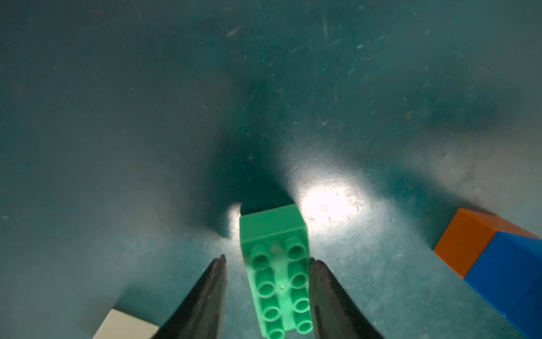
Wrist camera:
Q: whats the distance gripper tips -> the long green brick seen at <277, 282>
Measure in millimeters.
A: 8
